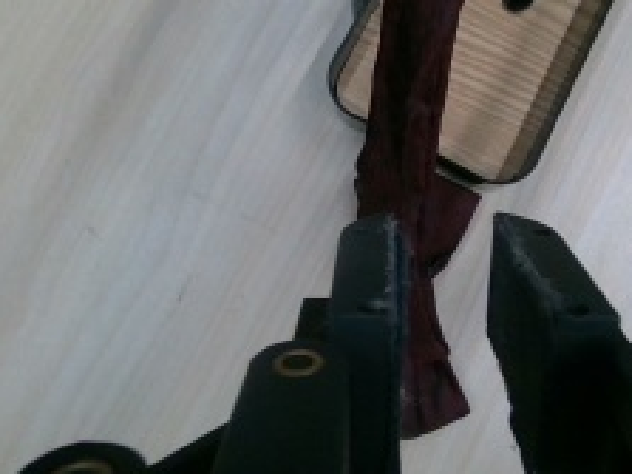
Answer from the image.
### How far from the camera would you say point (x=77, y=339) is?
30.3cm

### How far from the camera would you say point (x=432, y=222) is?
28.5cm

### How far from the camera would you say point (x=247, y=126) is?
29.8cm

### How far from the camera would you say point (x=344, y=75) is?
28.2cm

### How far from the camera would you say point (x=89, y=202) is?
30.4cm

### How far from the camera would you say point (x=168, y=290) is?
30.0cm

